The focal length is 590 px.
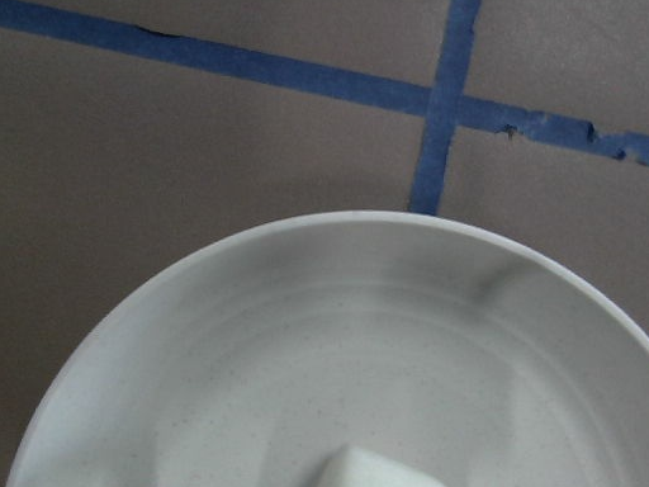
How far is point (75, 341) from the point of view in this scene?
18.2 centimetres

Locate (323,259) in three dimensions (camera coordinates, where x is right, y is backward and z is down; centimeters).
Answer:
(0.0, -17.1, 0.5)

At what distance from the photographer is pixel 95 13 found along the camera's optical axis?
192 millimetres

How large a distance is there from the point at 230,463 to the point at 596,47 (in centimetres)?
17.5

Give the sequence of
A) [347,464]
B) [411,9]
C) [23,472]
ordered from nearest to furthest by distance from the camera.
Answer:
[23,472] → [347,464] → [411,9]

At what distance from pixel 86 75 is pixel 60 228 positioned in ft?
0.165

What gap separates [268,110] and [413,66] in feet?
0.161

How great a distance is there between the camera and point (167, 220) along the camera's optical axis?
0.612 feet

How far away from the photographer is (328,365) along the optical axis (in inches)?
7.05

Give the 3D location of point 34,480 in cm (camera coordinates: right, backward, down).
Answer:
(-7.8, -15.3, 6.4)

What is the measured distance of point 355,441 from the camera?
0.177 metres

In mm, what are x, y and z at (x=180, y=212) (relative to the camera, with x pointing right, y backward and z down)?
(-46, -187, -10)

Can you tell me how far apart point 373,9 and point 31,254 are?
135mm

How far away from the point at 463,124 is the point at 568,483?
114 mm

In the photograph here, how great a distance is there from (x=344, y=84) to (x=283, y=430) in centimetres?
11.1

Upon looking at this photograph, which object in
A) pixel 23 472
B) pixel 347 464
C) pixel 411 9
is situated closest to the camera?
pixel 23 472

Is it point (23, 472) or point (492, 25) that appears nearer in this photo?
point (23, 472)

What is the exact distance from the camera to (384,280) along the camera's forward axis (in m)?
0.177

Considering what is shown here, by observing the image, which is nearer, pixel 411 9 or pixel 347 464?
pixel 347 464

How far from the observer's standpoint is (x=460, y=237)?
0.165 m

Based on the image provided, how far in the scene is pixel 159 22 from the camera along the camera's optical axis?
19.2cm

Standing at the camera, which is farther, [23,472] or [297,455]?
[297,455]

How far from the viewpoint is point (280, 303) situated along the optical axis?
6.92 inches
